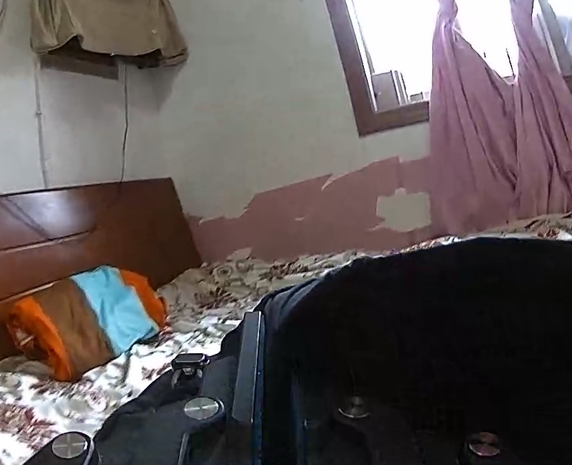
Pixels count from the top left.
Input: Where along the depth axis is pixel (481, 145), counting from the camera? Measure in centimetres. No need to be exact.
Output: 142 cm
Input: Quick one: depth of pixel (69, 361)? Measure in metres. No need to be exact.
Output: 0.91 m
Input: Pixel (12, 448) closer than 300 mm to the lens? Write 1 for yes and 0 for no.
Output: 0
